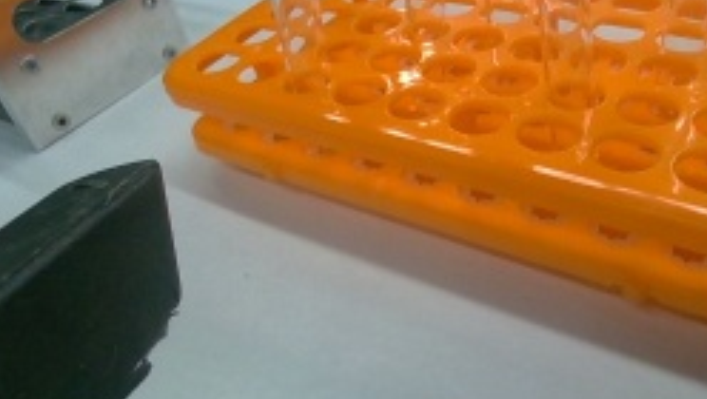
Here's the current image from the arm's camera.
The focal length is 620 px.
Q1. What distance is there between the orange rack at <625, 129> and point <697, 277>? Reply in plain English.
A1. Measured in 3D, the distance from the orange rack at <625, 129> to point <697, 277> is 4.5 centimetres.

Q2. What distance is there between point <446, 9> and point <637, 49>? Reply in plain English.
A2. Measured in 3D, the distance from point <446, 9> to point <637, 49> is 8.0 centimetres.

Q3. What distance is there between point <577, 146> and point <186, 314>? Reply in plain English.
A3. Measured in 3D, the distance from point <577, 146> to point <186, 314> is 13.8 centimetres.

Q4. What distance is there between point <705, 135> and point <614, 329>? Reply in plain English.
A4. Measured in 3D, the distance from point <705, 135> to point <614, 329> is 6.3 centimetres.

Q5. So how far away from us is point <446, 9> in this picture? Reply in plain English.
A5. From the viewpoint of this photo, point <446, 9> is 24.7 centimetres away.

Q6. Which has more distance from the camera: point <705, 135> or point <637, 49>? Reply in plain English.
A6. Of point <637, 49> and point <705, 135>, the more remote from the camera is point <637, 49>.

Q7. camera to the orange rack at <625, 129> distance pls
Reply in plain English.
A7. The camera's distance to the orange rack at <625, 129> comes out to 16.8 centimetres.

